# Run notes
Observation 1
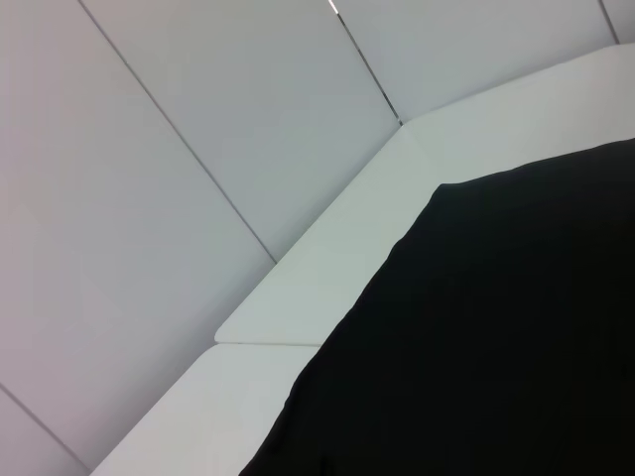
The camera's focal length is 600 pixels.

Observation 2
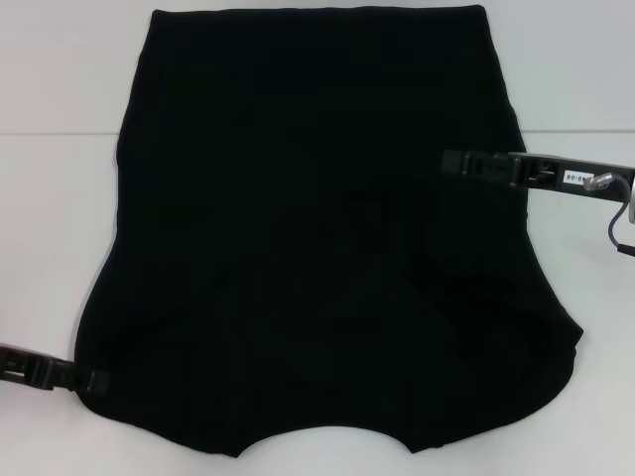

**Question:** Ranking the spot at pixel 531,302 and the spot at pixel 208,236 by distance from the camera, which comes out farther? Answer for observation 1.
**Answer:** The spot at pixel 208,236.

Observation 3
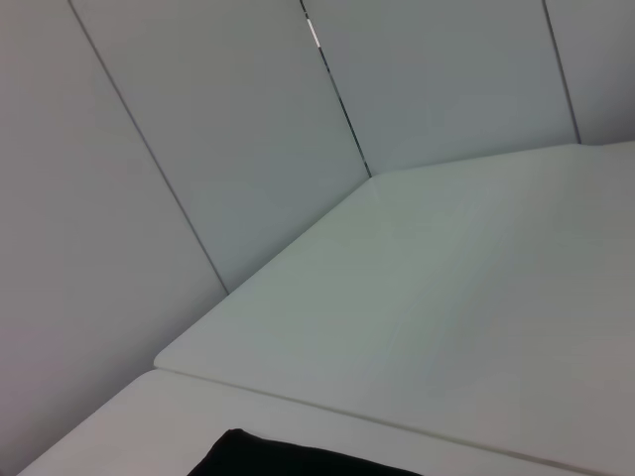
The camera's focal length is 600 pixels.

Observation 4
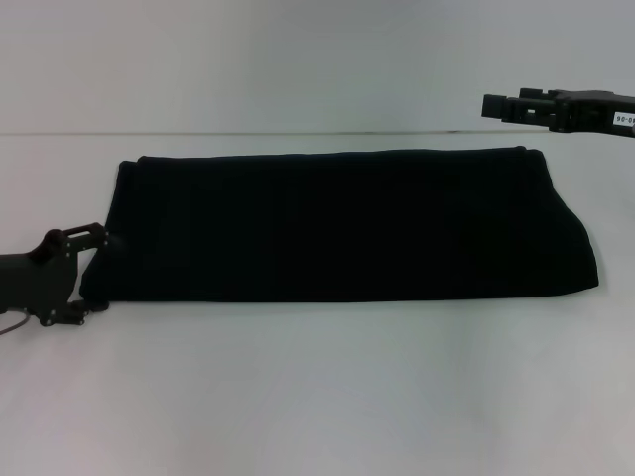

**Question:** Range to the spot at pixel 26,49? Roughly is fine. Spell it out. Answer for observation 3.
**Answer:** Seventy-nine centimetres.

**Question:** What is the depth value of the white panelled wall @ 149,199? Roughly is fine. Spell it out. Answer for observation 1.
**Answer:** Eighty-seven centimetres.

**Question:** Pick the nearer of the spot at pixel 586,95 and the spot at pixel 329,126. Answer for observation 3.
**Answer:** The spot at pixel 586,95.

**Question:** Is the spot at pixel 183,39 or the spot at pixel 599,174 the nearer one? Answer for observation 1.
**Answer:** The spot at pixel 599,174.

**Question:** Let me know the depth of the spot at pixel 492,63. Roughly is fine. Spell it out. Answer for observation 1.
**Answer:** Ninety-nine centimetres.

